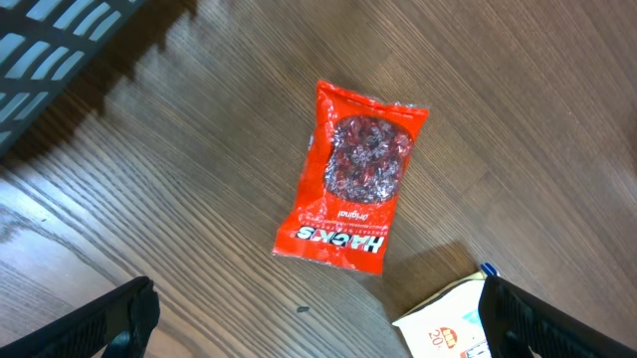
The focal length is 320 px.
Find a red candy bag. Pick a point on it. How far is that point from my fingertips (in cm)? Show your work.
Where the fingertips would meet: at (316, 293), depth ≈ 9.5 cm
Red candy bag: at (332, 233), depth ≈ 29.9 cm
Ahead = object depth - fingertip depth = 29.9 - 9.5 = 20.4 cm
Right of the fingertips ≈ 1.3 cm
Down from the fingertips ≈ 1.6 cm
Total distance = √(ahead² + right² + down²) = √(20.4² + 1.3² + 1.6²) = 20.5 cm
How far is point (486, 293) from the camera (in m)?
0.092
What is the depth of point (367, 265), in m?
0.322
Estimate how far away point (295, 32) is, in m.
0.283
